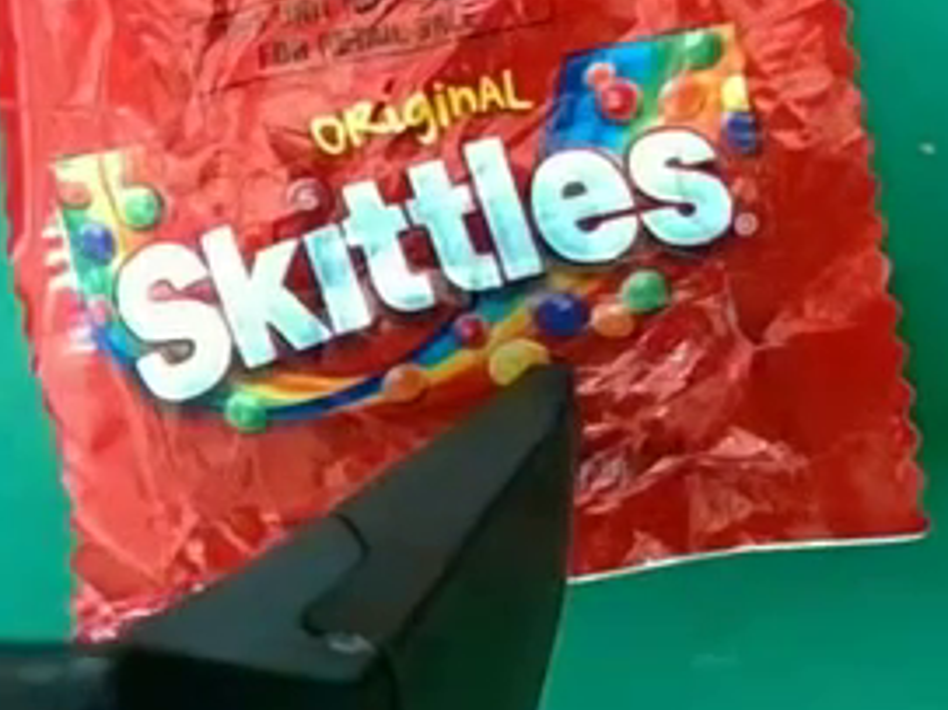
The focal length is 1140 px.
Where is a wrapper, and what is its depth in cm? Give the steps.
Pixel: (432, 106)
Edges: (19, 287), (868, 146)
Size in the image = sqrt((868 - 19)**2 + (287 - 146)**2) = 861 px
Real size ~ 8.4 cm
Distance from the camera = focal length * real size / size in the image = 1140 * 8.4 / 861 = 11.1 cm
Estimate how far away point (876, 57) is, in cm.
10.8
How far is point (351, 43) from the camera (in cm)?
10.4
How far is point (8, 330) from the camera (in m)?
0.120
